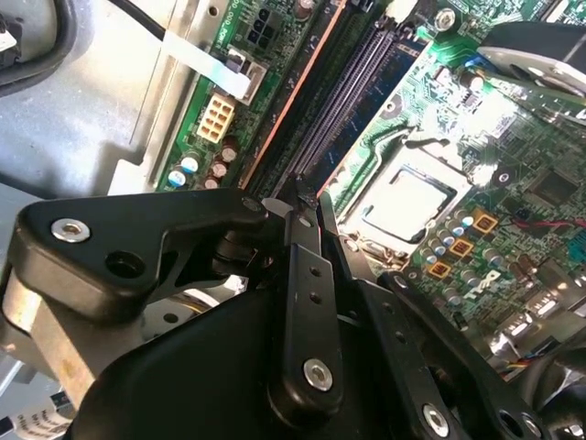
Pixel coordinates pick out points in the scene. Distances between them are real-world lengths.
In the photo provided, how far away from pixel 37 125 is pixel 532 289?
11.92 inches

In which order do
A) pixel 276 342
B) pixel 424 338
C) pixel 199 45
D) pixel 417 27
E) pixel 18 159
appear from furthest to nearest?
pixel 18 159, pixel 199 45, pixel 417 27, pixel 424 338, pixel 276 342

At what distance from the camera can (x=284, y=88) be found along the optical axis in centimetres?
15.0

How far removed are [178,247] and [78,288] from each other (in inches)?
1.12

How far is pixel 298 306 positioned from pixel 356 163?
11.7 cm

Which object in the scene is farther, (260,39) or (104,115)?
(104,115)

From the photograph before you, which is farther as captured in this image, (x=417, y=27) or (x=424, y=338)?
(x=417, y=27)

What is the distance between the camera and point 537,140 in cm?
17.8

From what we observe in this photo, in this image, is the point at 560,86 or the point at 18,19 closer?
the point at 560,86

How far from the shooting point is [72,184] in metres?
0.199

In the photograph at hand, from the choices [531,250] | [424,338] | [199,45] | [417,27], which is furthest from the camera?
[531,250]

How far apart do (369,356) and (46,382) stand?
0.536 feet

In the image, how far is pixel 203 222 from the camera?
0.095 m

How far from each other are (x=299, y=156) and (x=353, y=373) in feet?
0.372

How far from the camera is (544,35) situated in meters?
0.103

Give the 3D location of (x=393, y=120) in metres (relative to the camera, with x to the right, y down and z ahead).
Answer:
(0.048, -0.046, 0.170)

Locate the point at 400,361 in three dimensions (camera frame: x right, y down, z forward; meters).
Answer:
(0.023, 0.029, 0.075)

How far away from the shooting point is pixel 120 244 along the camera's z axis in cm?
7.4

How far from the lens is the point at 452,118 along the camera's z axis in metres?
0.170

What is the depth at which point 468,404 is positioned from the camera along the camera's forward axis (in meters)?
0.081

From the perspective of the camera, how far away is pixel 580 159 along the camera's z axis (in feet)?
0.604

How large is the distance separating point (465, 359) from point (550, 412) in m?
0.135

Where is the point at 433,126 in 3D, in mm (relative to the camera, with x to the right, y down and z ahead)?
(68, -44, 172)
